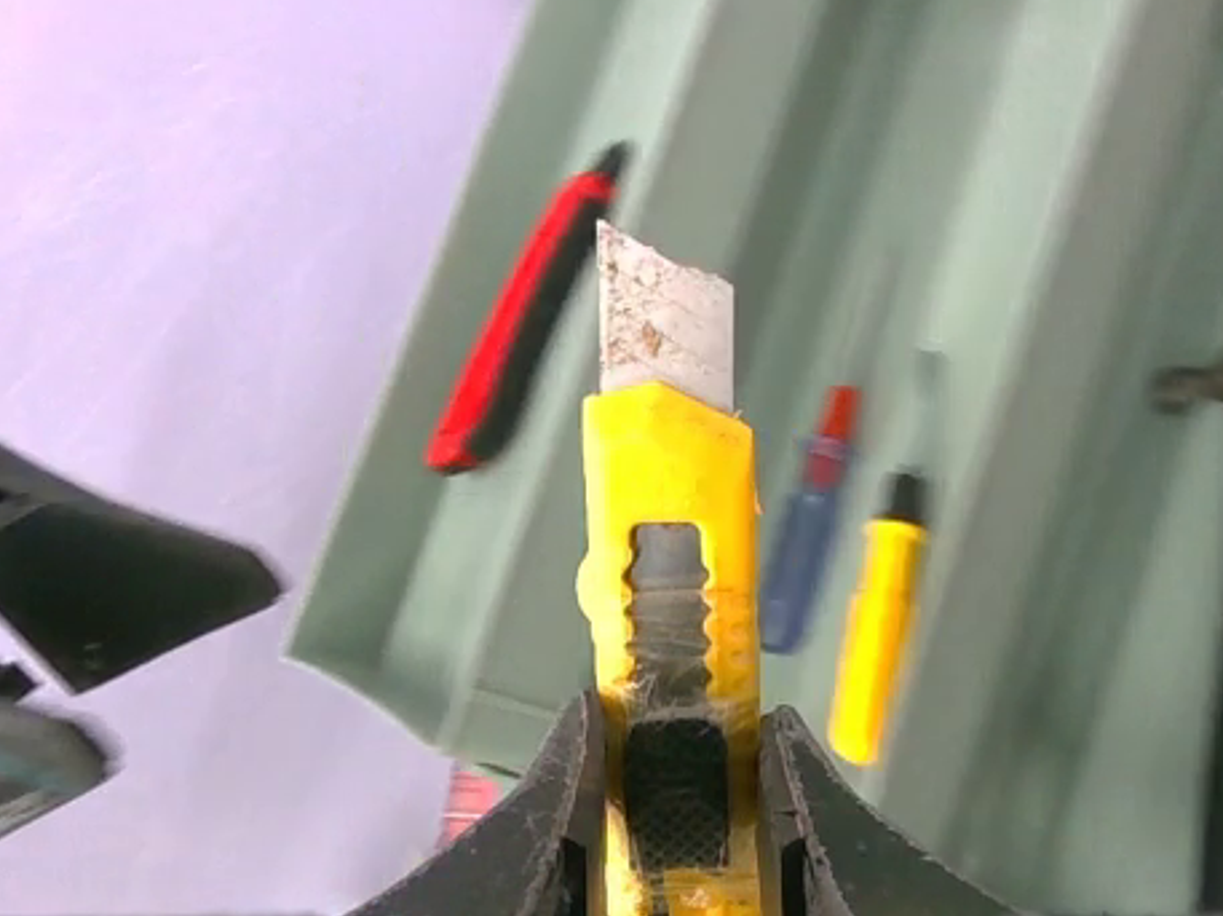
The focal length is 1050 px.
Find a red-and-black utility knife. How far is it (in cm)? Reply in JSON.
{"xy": [496, 384], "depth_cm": 43.9}
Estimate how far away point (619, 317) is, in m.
0.137
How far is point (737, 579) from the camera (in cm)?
14.2
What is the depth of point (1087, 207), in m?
0.352
